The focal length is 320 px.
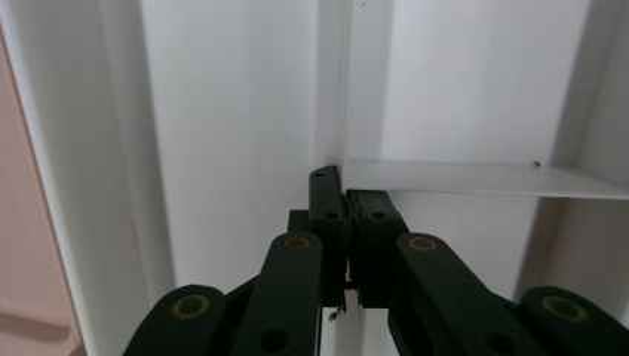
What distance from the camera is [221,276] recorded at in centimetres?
18.1

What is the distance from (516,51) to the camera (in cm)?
13.0

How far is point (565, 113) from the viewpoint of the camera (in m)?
0.137

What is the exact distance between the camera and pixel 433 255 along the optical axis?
69mm

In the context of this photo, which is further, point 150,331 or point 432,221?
point 432,221

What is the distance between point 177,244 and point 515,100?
0.589 ft

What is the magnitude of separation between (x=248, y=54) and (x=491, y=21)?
10.0 cm

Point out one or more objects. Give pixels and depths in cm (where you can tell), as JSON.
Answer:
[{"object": "cross wall", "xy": [475, 178], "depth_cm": 11.3}, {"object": "thin upright divider", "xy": [344, 89]}]

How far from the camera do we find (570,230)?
136mm

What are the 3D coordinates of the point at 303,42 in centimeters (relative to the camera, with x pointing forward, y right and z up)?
(13.7, -0.5, 5.8)

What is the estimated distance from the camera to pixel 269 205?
164 millimetres

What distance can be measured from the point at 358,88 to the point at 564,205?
103 millimetres

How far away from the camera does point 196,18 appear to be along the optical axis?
0.455ft

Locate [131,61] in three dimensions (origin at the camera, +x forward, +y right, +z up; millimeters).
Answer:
(146, -83, 53)

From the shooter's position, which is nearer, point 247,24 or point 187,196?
point 247,24

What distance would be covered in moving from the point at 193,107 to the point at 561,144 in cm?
16.2

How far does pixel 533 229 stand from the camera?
14.7cm

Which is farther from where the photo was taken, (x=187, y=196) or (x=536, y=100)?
(x=187, y=196)
